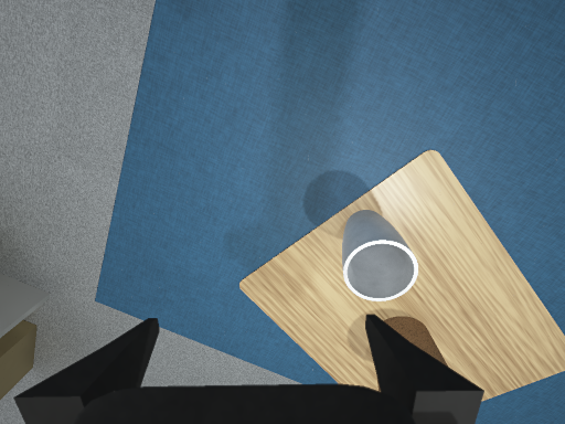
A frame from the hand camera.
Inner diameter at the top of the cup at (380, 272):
6.1cm
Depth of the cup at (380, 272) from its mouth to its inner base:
8.9cm
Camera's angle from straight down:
24 degrees
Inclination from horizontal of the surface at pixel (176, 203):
0 degrees
